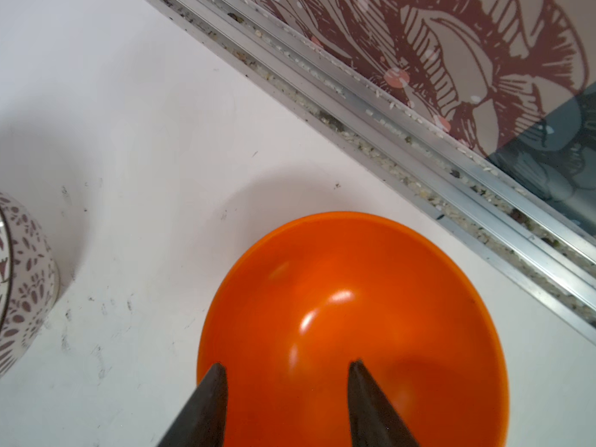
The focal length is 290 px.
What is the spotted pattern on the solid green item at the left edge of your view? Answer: The item at the left edge isn't solid green; it is white with small dark reddish-brown spots.
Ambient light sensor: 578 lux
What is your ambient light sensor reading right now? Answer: My ambient light sensor reads 578 lux.
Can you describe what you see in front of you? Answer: A glossy orange bowl sits on a white surface, with two dark gripper fingers reaching in from the bottom of the view. Part of a white item with dark spots shows at the left edge. Metal rails run diagonally across the upper right, and beyond them is a reddish-brown and cream patterned material.
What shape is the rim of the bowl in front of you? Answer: The bowl's rim is round.
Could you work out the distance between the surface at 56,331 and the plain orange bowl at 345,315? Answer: 177 mm
